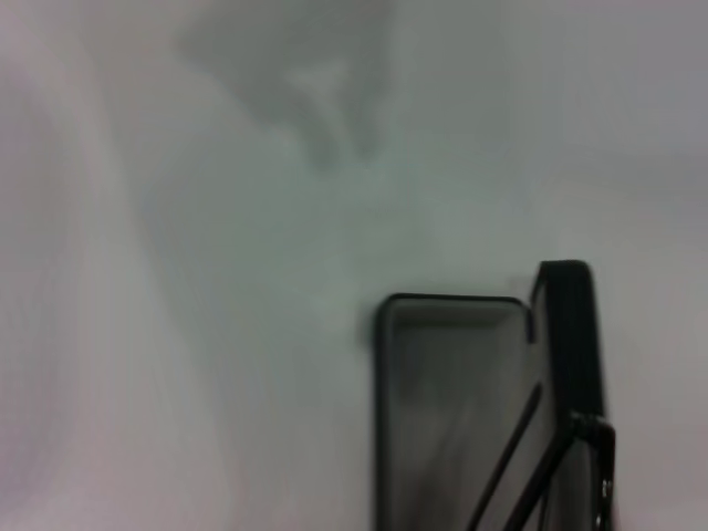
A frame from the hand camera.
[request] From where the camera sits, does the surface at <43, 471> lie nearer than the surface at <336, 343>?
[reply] Yes.
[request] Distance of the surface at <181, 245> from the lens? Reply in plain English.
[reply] The surface at <181, 245> is at a depth of 263 millimetres.
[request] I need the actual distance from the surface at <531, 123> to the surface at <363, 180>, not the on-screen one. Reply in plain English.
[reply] A straight line from the surface at <531, 123> to the surface at <363, 180> would be 93 millimetres long.
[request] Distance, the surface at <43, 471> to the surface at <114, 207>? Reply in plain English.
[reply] In the real scene, the surface at <43, 471> and the surface at <114, 207> are separated by 98 millimetres, point to point.
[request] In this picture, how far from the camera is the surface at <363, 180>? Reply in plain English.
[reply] The surface at <363, 180> has a depth from the camera of 294 millimetres.
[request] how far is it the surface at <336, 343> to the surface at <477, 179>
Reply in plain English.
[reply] In the real scene, the surface at <336, 343> and the surface at <477, 179> are separated by 103 millimetres, point to point.
